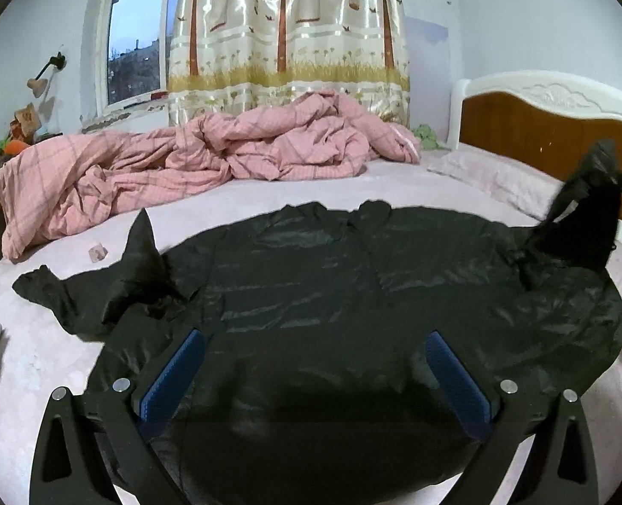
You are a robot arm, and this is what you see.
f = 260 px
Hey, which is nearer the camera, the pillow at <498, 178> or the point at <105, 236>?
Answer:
the point at <105, 236>
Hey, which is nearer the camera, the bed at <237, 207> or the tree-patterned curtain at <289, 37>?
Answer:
the bed
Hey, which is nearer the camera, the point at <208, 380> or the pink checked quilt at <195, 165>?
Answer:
the point at <208, 380>
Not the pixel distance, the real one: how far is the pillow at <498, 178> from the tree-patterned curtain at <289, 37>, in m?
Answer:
1.111 metres
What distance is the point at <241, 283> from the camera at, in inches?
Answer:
12.0 inches
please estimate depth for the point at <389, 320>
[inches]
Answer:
9.4 inches
